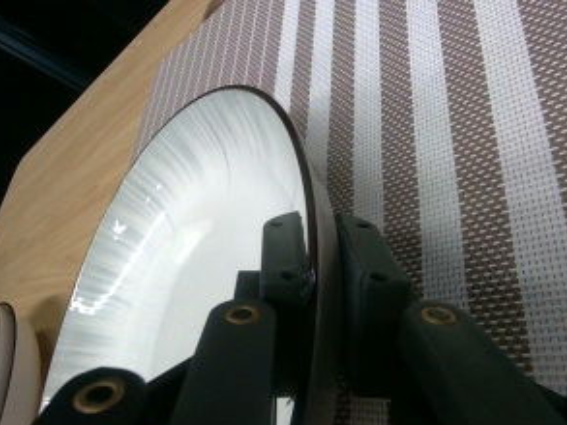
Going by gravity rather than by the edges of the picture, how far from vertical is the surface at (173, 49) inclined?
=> 90°
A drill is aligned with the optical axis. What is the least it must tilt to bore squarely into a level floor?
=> 51°
